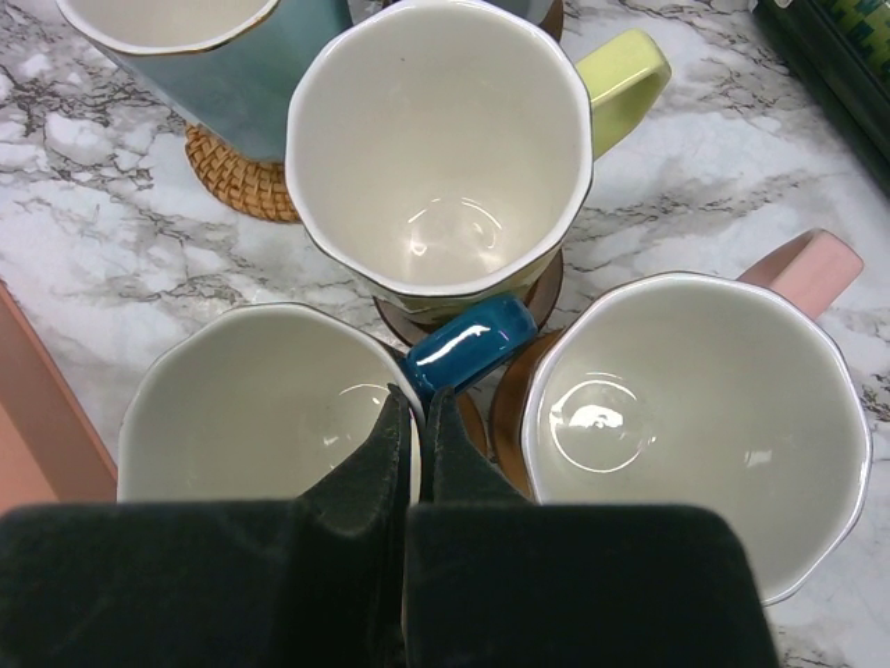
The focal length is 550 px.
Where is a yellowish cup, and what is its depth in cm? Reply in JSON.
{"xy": [438, 155], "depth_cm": 18.4}
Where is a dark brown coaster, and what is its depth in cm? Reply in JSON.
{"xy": [545, 299], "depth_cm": 24.9}
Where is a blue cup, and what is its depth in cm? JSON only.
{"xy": [257, 411], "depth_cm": 16.9}
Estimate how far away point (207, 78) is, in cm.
16.3
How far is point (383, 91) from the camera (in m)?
0.159
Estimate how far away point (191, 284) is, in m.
0.267
